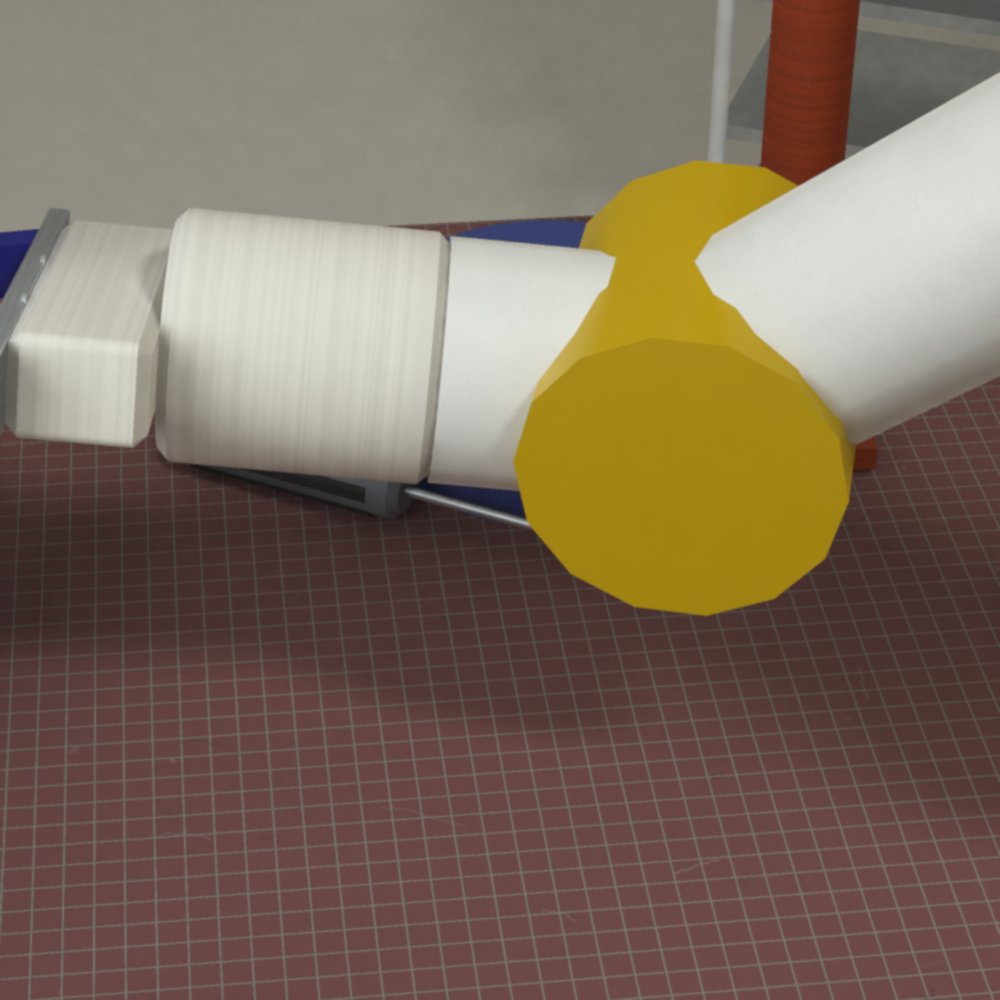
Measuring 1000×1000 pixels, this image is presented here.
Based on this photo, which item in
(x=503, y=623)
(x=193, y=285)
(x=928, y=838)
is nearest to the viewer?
(x=193, y=285)

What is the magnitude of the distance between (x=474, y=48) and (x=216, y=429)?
8.121 feet

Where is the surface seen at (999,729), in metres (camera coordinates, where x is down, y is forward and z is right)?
(0.066, 0.763, 0.143)

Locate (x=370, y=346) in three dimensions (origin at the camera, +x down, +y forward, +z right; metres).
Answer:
(-0.039, 0.670, -0.033)

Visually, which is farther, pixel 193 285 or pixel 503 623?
pixel 503 623

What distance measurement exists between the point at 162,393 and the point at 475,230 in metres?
0.244

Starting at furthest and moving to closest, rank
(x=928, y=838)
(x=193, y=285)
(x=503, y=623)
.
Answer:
(x=503, y=623) → (x=928, y=838) → (x=193, y=285)

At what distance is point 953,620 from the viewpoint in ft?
2.636

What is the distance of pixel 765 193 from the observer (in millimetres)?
710

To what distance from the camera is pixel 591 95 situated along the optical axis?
3007mm

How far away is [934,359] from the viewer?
2.097ft

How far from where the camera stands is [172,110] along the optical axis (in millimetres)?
2967

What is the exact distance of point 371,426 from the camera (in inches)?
26.66

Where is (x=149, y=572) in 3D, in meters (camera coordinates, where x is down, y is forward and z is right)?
(0.022, 0.819, -0.108)

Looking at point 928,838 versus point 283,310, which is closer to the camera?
point 283,310

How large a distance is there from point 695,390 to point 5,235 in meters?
0.210

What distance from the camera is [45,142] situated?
2903 millimetres

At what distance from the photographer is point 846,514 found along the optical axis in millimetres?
847

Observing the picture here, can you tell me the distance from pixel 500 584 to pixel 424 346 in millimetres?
159

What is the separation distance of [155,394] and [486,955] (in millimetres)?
168

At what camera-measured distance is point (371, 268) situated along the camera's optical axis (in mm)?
677

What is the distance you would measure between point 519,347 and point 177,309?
0.285 feet
